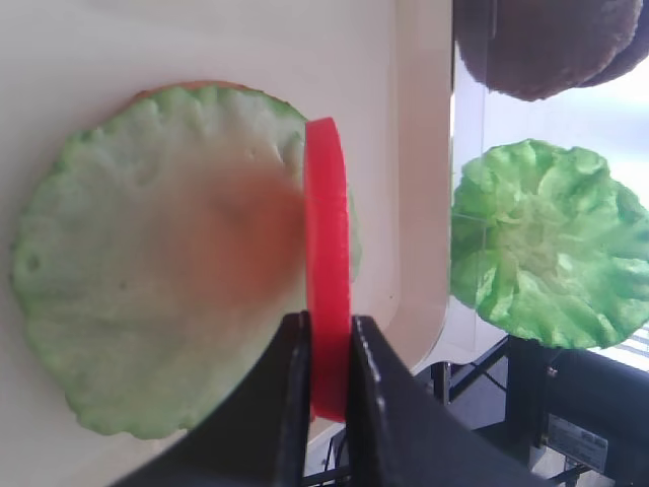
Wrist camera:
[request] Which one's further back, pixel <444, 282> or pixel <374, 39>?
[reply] pixel <444, 282>
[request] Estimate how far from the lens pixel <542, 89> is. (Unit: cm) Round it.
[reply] 21
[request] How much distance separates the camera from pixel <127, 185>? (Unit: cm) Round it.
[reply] 13
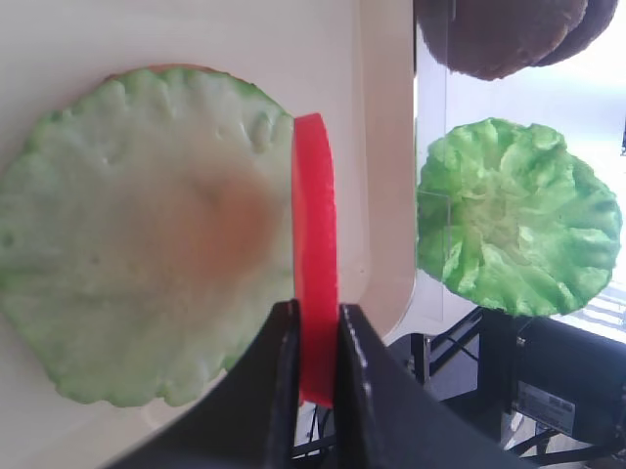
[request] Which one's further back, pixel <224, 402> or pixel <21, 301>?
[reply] pixel <21, 301>
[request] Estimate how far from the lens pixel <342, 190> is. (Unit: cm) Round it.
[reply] 24
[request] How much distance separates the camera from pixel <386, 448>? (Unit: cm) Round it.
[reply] 6
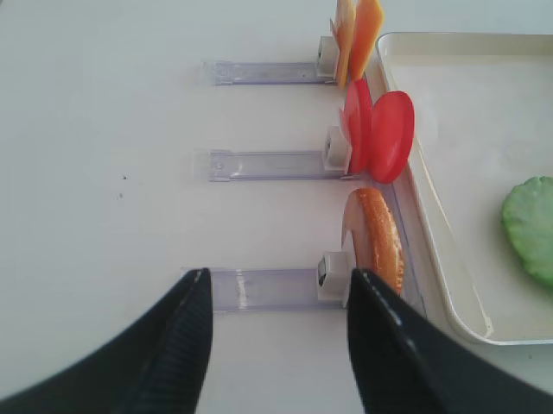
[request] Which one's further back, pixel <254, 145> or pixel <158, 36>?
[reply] pixel <158, 36>
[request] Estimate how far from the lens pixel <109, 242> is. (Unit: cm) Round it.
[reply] 35
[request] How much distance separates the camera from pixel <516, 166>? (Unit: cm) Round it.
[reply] 41
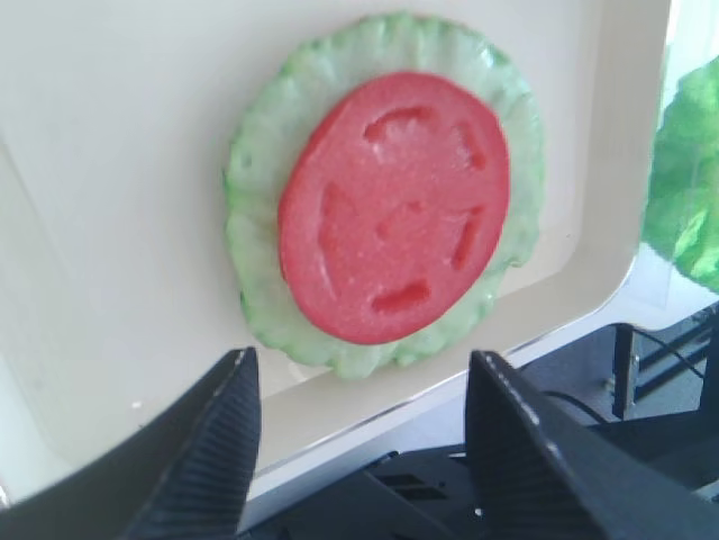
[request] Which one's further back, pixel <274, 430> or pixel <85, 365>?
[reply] pixel <274, 430>
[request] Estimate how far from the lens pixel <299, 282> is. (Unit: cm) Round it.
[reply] 16
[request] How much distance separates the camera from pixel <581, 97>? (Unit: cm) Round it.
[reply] 23
